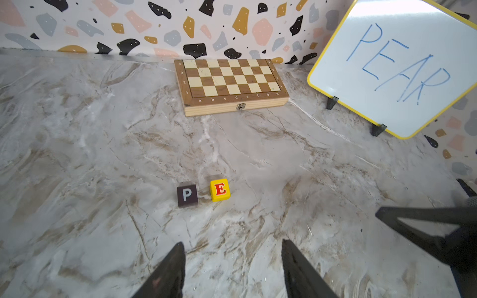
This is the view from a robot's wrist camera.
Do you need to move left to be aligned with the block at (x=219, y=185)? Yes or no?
Yes
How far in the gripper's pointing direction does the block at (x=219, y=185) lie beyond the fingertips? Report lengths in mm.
162
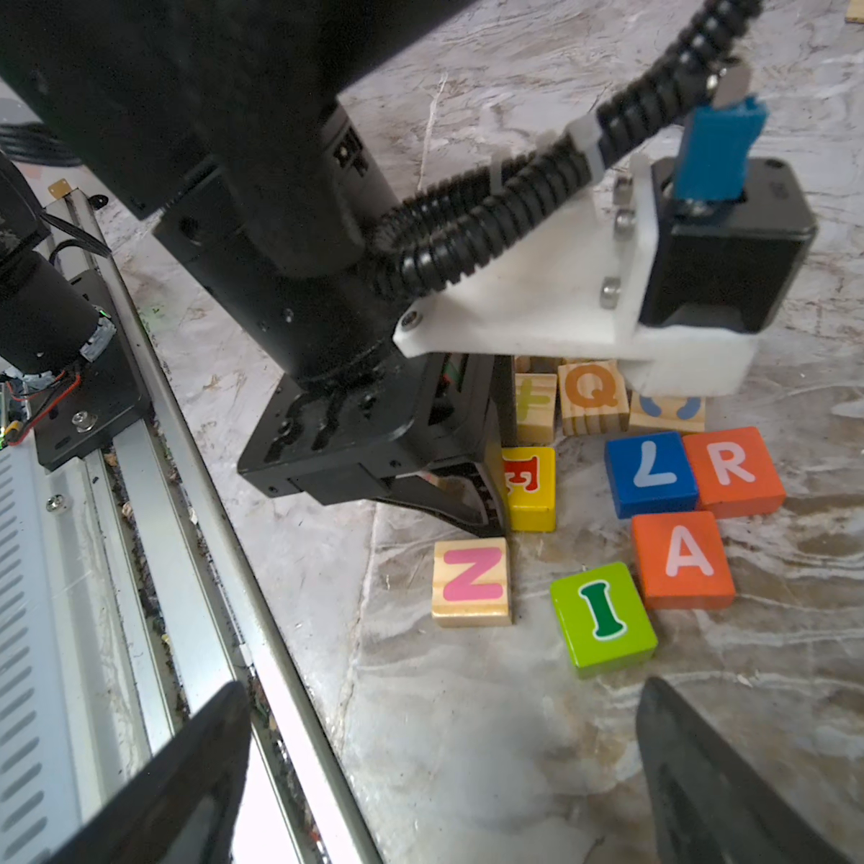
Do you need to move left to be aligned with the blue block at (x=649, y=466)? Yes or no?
No
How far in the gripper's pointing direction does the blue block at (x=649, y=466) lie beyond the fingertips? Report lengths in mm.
108
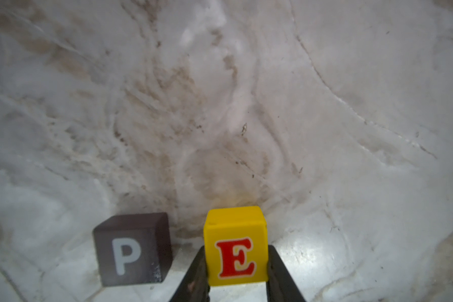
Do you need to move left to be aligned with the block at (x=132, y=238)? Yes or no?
Yes
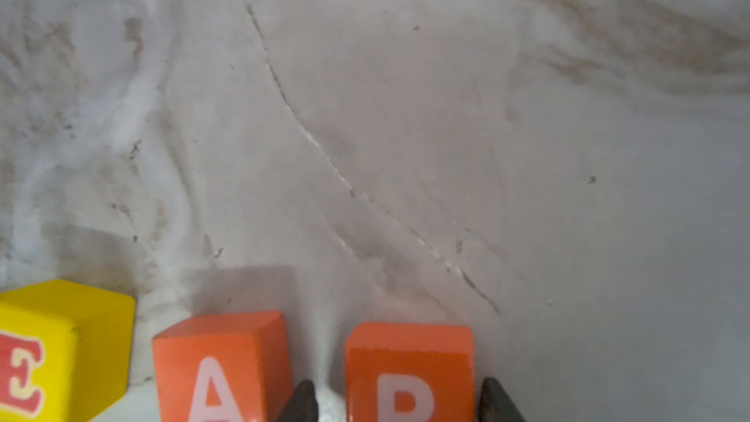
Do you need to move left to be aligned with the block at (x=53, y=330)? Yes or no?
Yes
